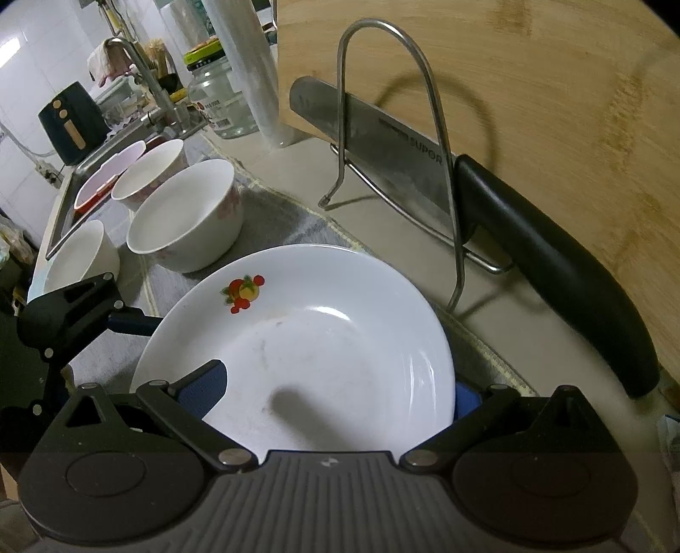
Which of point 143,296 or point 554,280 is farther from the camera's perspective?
point 143,296

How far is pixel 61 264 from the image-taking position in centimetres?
26.9

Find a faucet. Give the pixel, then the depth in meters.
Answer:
(155, 86), 0.524 meters

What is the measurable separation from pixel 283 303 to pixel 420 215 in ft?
0.41

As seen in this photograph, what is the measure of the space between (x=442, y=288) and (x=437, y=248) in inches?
1.31

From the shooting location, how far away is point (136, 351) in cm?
22.2

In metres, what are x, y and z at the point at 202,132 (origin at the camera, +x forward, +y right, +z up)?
(0.468, -0.222, 0.272)

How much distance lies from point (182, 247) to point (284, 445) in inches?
6.01

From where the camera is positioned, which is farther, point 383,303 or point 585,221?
point 383,303

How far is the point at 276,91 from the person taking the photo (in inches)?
11.64

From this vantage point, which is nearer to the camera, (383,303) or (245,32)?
(383,303)

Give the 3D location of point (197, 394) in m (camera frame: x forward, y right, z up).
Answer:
(0.102, -0.047, -0.038)

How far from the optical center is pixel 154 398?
7.6 centimetres

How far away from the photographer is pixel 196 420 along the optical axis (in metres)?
0.07

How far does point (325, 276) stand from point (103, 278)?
161 mm

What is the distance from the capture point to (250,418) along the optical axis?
14.8 centimetres

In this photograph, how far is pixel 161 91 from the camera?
54.0 cm

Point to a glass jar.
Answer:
(217,102)

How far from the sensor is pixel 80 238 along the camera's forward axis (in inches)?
11.05
